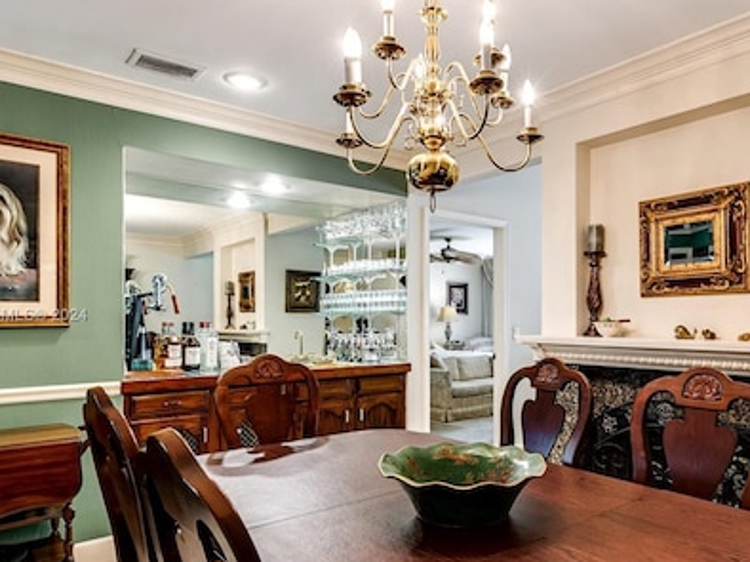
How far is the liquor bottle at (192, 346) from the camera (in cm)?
364.8
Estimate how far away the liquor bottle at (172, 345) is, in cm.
360.4
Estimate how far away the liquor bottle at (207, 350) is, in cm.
381.8
